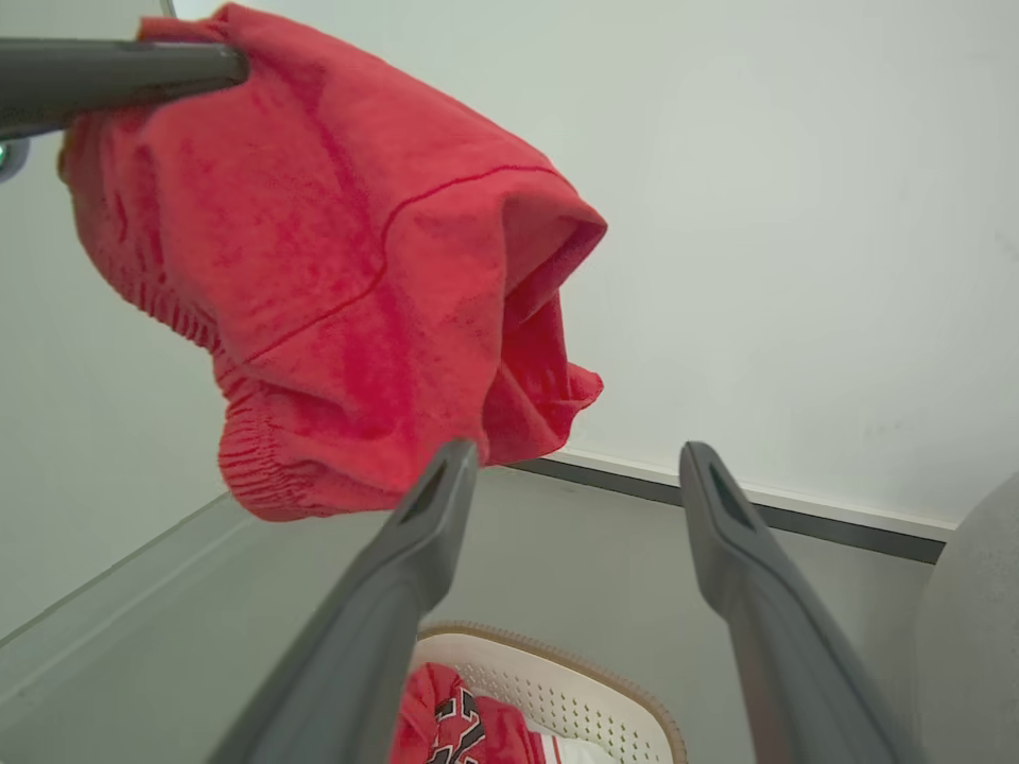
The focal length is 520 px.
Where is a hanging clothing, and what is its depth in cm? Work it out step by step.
Position in the image: (353, 265)
Opposite edges: (182, 336), (514, 135)
Apparent size = √((514 − 182)² + (336 − 135)²) = 388 px
Physical size ≈ 11.7 cm
Depth = focal length × physical size / apparent size = 520 × 11.7 / 388 = 15.7 cm
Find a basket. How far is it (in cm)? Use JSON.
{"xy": [587, 678], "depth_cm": 47.5}
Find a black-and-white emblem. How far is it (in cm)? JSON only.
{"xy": [455, 721], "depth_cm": 46.8}
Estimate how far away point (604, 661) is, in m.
0.640
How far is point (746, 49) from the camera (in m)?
0.536
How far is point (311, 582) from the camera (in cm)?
79.9
